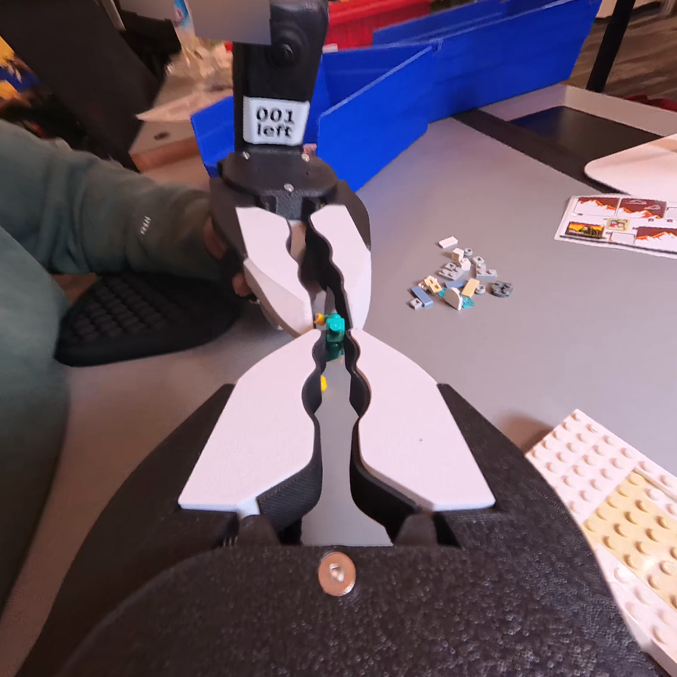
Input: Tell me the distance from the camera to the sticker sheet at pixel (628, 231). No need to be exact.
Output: I'd estimate 11 inches.
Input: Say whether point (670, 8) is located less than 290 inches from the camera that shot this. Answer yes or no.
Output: Yes.
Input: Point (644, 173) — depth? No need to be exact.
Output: Somewhere near 13 inches.
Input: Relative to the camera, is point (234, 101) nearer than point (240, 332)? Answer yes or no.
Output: Yes.
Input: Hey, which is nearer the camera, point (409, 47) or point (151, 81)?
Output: Point (409, 47) is closest.
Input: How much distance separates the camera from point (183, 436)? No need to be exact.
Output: Roughly 3 inches from the viewpoint.
